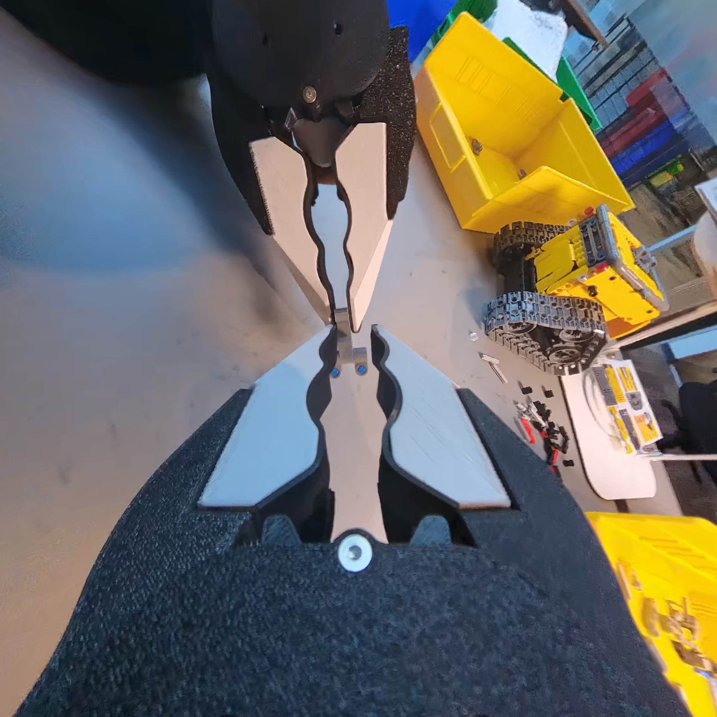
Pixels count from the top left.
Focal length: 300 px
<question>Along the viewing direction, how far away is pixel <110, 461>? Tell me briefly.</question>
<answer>Estimated at 13.9 centimeters.</answer>
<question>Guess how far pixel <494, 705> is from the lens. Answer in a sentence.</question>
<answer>It's about 3.7 centimeters away.</answer>
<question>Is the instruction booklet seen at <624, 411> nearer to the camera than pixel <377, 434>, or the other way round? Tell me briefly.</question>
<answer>Pixel <377, 434>, I think.</answer>
